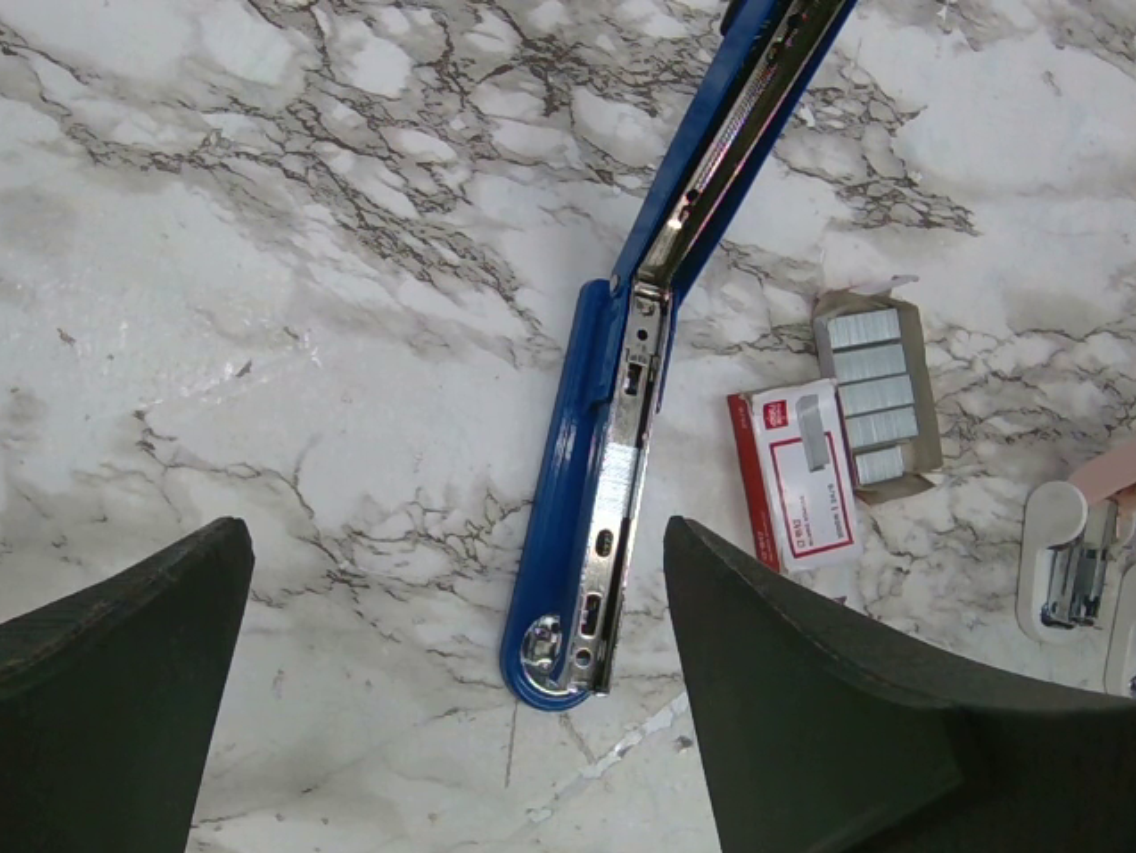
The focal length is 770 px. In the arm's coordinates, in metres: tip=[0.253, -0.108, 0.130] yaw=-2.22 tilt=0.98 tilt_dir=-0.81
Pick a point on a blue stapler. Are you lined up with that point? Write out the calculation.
Blue stapler: pixel (566, 521)
Spot straight below the gripper: (384, 521)
Offset right in the image ≈ 0.061 m
Offset up in the image ≈ 0.000 m
Image right, in the arm's axes = (cos(yaw), sin(yaw)) = (cos(-2.22), sin(-2.22)) = (-0.605, -0.797)
Image up, in the arm's axes = (-sin(yaw), cos(yaw)) = (0.797, -0.605)
Move = offset right * image right + offset up * image up = 0.061 * (-0.605, -0.797) + 0.000 * (0.797, -0.605) = (-0.037, -0.049) m
New position = tip + move = (0.253, -0.108) + (-0.037, -0.049) = (0.216, -0.157) m
Distance to move = sqrt((-0.037)^2 + (-0.049)^2) = 0.061 m
Lined up (within 0.02 m)? 0.061 >= 0.02, so no
